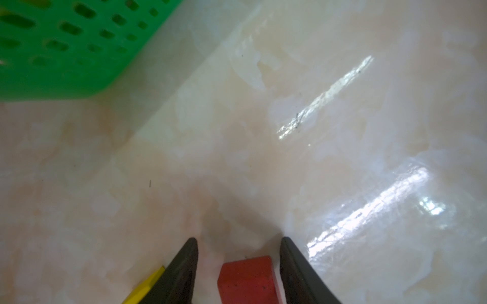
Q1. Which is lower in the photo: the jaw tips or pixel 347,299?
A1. Pixel 347,299

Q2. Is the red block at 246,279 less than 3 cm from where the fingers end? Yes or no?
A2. Yes

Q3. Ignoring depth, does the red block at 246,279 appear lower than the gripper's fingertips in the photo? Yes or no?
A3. Yes

